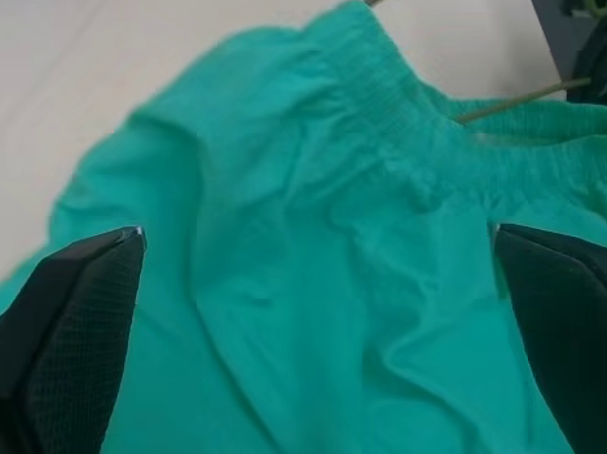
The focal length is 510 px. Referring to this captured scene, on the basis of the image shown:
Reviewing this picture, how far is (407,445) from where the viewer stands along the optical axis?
0.625ft

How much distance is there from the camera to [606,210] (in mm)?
251

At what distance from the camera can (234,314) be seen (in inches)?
8.12

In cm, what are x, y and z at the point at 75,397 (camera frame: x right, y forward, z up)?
(-3.1, 6.9, -2.3)

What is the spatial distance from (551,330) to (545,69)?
369 millimetres

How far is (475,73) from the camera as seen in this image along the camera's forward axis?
382 millimetres

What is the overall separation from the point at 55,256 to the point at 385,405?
0.152 m

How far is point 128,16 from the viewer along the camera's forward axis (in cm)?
40.0

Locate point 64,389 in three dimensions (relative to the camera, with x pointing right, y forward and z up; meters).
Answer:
(-0.031, 0.066, -0.021)

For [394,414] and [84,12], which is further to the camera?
[84,12]

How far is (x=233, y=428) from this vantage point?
18.8 centimetres

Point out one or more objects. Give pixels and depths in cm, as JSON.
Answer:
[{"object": "shorts", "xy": [382, 311], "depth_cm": 21.4}]

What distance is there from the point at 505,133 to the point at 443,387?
0.486 feet

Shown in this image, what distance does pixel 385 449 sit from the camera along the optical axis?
189 mm

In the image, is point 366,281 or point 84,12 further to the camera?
point 84,12

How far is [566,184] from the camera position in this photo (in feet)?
0.850

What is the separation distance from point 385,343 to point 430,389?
2.4 centimetres
